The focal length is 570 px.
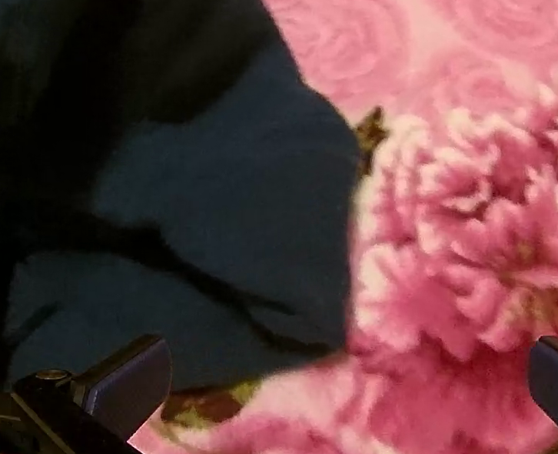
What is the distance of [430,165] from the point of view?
12.09 inches

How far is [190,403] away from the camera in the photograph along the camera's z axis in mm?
257

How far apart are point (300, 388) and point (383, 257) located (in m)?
0.079

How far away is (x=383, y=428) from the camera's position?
25.0 cm

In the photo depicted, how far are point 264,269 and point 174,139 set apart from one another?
76mm

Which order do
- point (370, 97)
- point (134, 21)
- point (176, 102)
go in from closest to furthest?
point (134, 21) < point (176, 102) < point (370, 97)

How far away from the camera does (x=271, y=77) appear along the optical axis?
0.290m

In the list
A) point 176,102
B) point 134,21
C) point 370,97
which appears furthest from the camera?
point 370,97

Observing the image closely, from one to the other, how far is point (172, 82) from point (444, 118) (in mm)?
159

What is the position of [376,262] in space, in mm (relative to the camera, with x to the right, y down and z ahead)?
(49, 18, 284)

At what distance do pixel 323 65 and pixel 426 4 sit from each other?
9.2 cm

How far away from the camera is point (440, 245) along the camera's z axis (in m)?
0.288

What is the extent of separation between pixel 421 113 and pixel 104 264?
0.194m

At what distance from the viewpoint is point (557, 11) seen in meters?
0.360

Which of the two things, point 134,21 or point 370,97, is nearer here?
point 134,21

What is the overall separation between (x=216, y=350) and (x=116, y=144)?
103mm

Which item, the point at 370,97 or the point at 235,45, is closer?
the point at 235,45

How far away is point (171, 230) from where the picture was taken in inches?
9.10

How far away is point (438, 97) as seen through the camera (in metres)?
0.327

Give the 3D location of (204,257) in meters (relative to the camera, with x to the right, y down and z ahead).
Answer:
(-0.030, 0.012, 0.228)

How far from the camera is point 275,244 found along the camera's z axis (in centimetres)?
23.7

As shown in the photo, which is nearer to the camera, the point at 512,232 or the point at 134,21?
the point at 134,21

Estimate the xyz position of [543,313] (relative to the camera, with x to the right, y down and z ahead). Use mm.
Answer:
(134, 46, 270)
